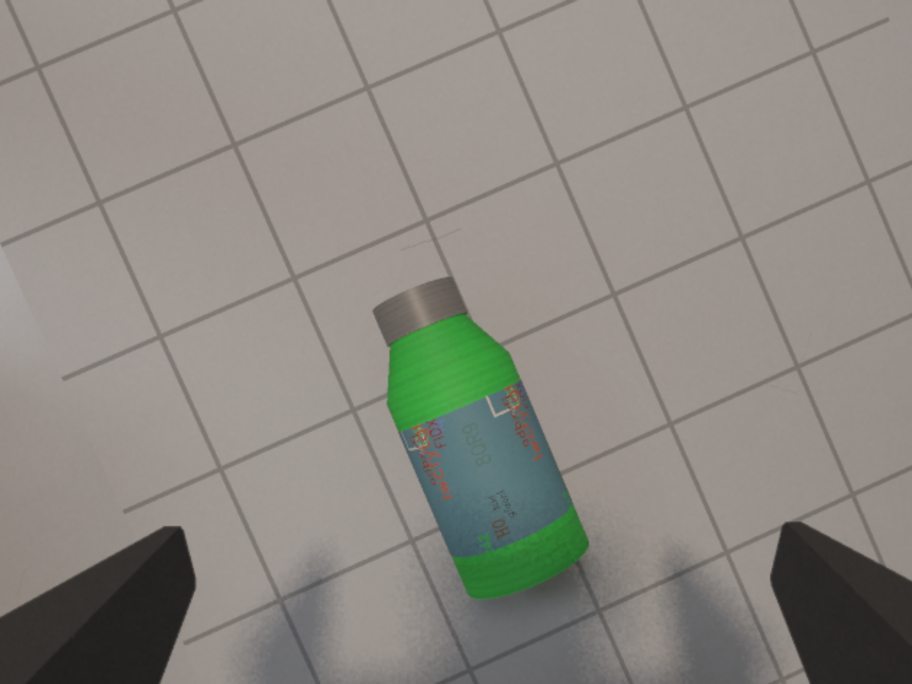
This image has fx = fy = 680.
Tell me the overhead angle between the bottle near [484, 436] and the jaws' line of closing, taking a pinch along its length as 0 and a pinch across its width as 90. About 67 deg.
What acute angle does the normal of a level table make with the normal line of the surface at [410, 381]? About 41 deg.
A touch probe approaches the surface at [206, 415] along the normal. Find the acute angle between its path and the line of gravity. About 0 deg.
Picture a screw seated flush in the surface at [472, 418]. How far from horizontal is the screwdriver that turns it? About 84 deg.
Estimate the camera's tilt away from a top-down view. About 4 deg.
